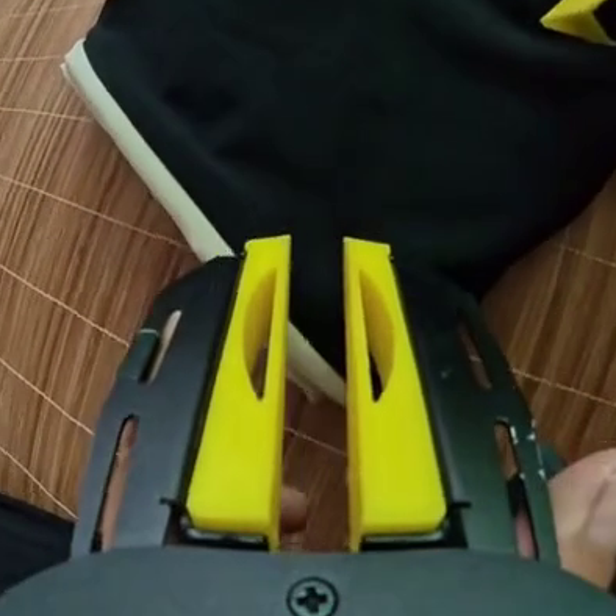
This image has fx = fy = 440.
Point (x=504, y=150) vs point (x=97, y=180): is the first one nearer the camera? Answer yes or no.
yes

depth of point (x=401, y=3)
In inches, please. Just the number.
7.3

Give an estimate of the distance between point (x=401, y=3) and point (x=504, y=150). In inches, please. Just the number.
3.6

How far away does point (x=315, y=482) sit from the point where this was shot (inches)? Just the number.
9.3

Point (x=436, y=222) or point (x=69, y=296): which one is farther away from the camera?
point (x=69, y=296)

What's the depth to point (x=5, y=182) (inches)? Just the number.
13.4

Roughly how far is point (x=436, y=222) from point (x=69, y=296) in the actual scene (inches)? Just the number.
10.2

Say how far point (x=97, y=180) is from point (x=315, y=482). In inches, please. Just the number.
10.0

